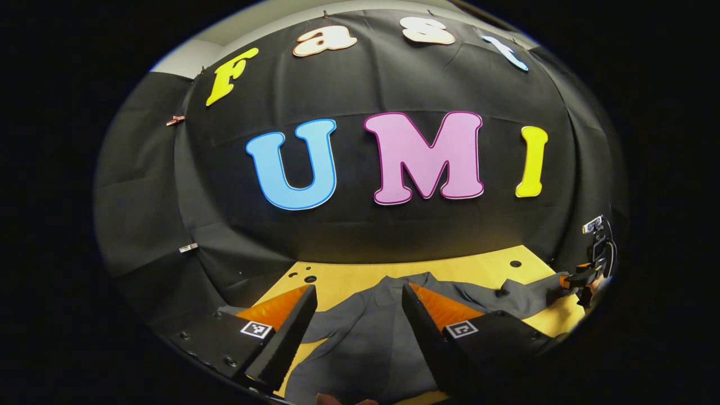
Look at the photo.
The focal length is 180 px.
(1) Depth comparison between the surface at column 259, row 284 and the surface at column 238, row 140: which is farther?
Solution: the surface at column 259, row 284
(2) How far does the camera sit from the surface at column 306, row 261? Use cm.
Solution: 75.7 cm
(3) Estimate, in the real 3D scene, the distance from the surface at column 376, row 120 to the surface at column 238, row 140. Use cm.
Solution: 50.4 cm
(4) The surface at column 376, row 120 — depth? Use cm.
Solution: 45.9 cm
(5) Work out how far the surface at column 239, row 235 is from the camera's viewpoint. Use cm.
Solution: 70.7 cm
(6) The surface at column 320, row 195 from the surface at column 457, row 108, distance? Use cm.
Solution: 53.8 cm
(7) Q: distance between the surface at column 306, row 261 and the surface at column 259, row 284? Use cm.
Solution: 32.7 cm
